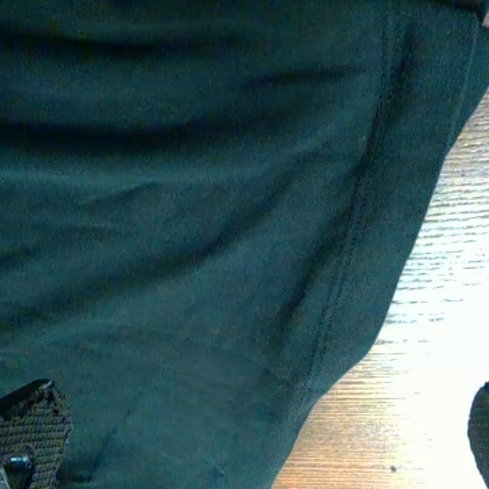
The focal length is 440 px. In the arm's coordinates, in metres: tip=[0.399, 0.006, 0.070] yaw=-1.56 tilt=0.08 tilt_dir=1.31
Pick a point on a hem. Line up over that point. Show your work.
Hem: at (359, 273)
Spot straight below the gripper: (282, 254)
Error right in the picture ~ 0.029 m
Error up in the picture ~ -0.006 m
Picture right, in the arm's axes = (cos(yaw), sin(yaw)) = (cos(-1.56), sin(-1.56)) = (0.011, -1.000)
Picture up, in the arm's axes = (-sin(yaw), cos(yaw)) = (1.000, 0.011)
Move = error right * picture right + error up * picture up = 0.029 * (0.011, -1.000) + (-0.006) * (1.000, 0.011) = (-0.006, -0.029) m
Target = tip + move = (0.399, 0.006) + (-0.006, -0.029) = (0.393, -0.023) m
Length of the move = sqrt((-0.006)**2 + (-0.029)**2) = 0.030 m
Lined up before moving (within 0.02 m)? 0.030 >= 0.02, so no
